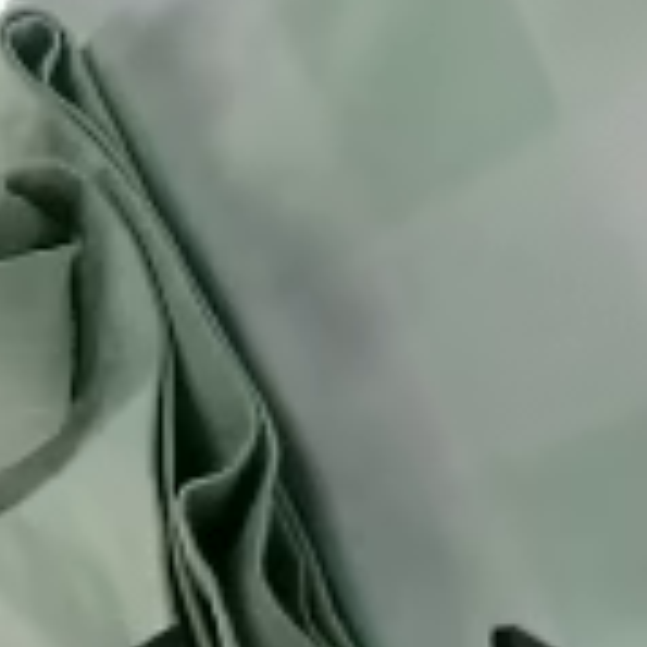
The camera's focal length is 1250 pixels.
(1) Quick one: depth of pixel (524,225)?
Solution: 18.8cm from the camera.
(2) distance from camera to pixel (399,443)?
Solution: Its depth is about 21.6cm.
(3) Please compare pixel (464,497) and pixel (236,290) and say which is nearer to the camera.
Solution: Pixel (464,497), I think.
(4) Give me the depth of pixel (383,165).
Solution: Depth: 20.7cm.
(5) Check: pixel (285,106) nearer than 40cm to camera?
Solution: Yes
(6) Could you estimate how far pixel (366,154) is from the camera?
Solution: Close to 20.8cm.
